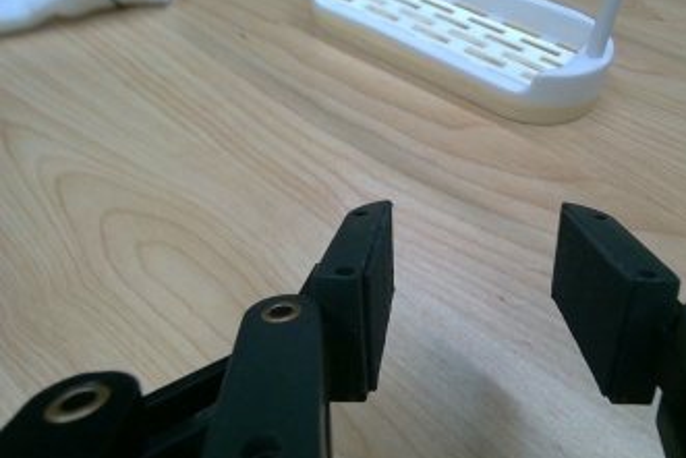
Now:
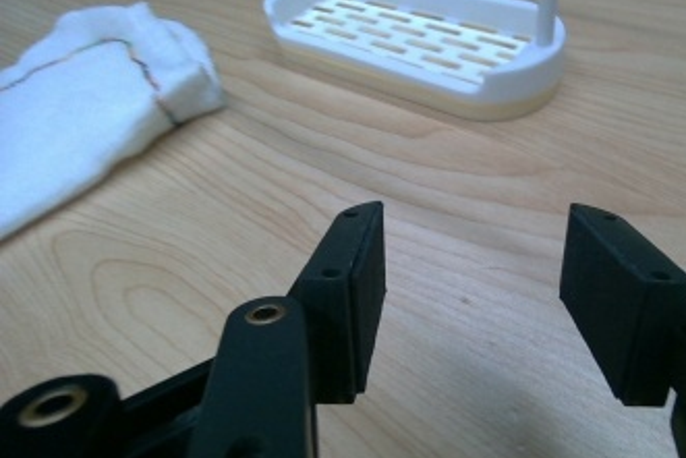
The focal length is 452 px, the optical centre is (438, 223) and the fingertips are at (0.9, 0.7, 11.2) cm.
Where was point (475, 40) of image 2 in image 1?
[519, 41]
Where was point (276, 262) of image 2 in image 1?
[306, 235]
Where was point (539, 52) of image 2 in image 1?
[589, 63]
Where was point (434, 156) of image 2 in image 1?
[472, 150]
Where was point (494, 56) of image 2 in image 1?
[538, 60]
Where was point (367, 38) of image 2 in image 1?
[409, 21]
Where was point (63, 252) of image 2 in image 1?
[68, 195]
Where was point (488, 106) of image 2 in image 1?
[531, 108]
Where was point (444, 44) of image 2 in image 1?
[487, 40]
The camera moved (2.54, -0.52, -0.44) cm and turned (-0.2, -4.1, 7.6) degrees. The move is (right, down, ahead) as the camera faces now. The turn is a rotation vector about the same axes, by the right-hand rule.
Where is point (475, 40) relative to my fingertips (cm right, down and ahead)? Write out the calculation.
Same point in image 1: (519, 41)
Lens distortion: small
Corrected for the turn = (519, 41) rotated by (0.2, 4.1, -7.6) degrees = (527, 25)
Shift in x = 527 - 475 = 52 px
Pixels from centre = 527 - 438 = 89 px
Depth = (focal length · move right - pixels from centre · move ahead) / shift = (452 · 2.54 - 89 · (-0.44)) / 52 = (1148.08 - (-39.16)) / 52 = 1187.24 / 52 = 22.8 cm
Right of the camera = (x - centre x) · depth / focal length = (475 - 438) · 22.8 / 452 = 1.9 cm
Down from the camera = (y - centre y) · depth / focal length = (40 - 223) · 22.8 / 452 = -9.2 cm
From the fingertips = (right, down, depth) - fingertips = (1.9, -9.2, 22.8) - (0.9, 0.7, 11.2) = (1.0, -9.9, 11.6) cm
Would closing now pinch that exact spot? no
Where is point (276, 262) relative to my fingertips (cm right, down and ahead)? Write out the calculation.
Same point in image 1: (306, 235)
Lens distortion: small
Corrected for the turn = (306, 235) rotated by (0.2, 4.1, -7.6) degrees = (343, 248)
Shift in x = 343 - 276 = 67 px
Pixels from centre = 343 - 438 = -95 px
Depth = (focal length · move right - pixels from centre · move ahead) / shift = (452 · 2.54 - (-95) · (-0.44)) / 67 = (1148.08 - 41.8) / 67 = 1106.28 / 67 = 16.5 cm
Right of the camera = (x - centre x) · depth / focal length = (276 - 438) · 16.5 / 452 = -5.9 cm
Down from the camera = (y - centre y) · depth / focal length = (262 - 223) · 16.5 / 452 = 1.4 cm
From the fingertips = (right, down, depth) - fingertips = (-5.9, 1.4, 16.5) - (0.9, 0.7, 11.2) = (-6.8, 0.7, 5.3) cm
Would closing now pinch that exact spot? no
